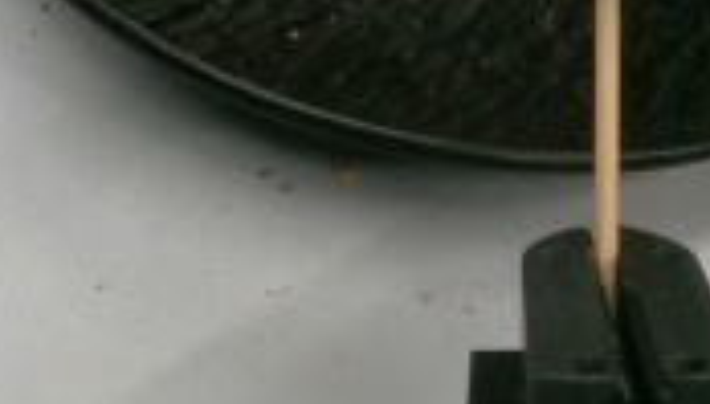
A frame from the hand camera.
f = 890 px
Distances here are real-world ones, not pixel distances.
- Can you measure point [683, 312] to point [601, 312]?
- 0.3 in.
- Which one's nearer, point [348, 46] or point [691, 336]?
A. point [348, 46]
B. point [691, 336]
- B
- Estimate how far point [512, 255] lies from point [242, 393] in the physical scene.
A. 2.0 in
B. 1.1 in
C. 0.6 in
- A
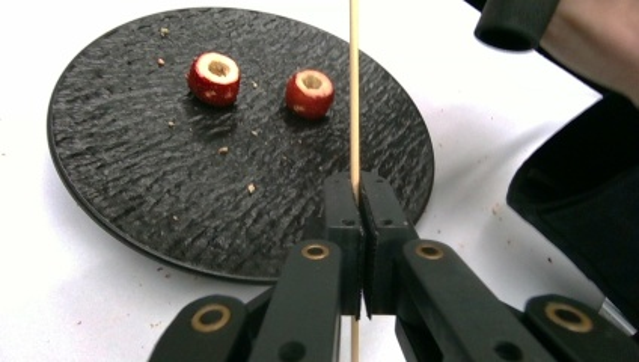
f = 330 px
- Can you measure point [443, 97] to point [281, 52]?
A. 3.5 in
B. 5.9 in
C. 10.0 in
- B
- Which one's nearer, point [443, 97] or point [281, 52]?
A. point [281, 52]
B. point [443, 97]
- A
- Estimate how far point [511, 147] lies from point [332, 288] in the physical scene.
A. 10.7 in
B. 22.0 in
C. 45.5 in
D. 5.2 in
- A
